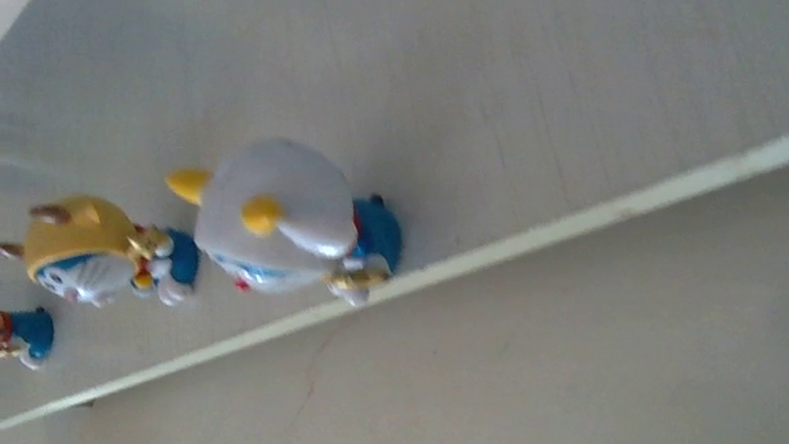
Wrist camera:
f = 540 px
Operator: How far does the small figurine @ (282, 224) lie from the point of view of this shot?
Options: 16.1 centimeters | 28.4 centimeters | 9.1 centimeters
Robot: 9.1 centimeters
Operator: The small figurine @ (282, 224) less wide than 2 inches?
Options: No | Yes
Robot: Yes
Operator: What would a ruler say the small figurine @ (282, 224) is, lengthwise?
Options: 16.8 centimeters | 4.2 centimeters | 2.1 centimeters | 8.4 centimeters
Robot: 4.2 centimeters
